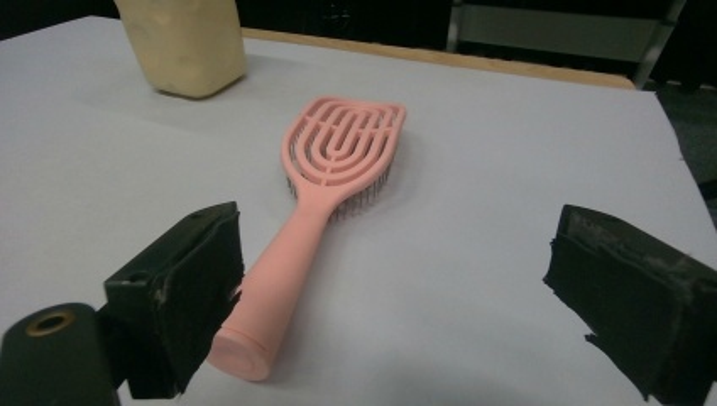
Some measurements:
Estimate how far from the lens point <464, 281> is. The camera is 19.5cm from point <464, 281>.
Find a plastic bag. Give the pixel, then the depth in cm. I don't see any plastic bag in this image.
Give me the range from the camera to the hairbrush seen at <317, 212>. About 20.4cm.
